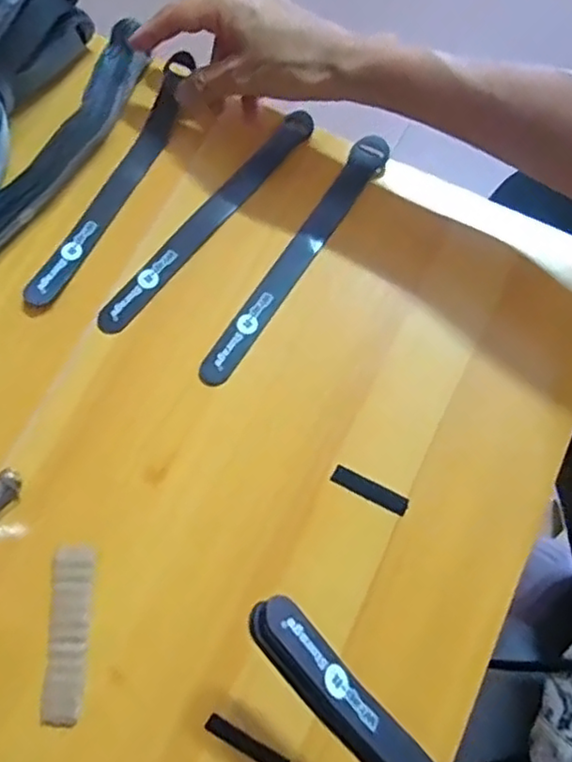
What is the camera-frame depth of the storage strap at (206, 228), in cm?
43.1
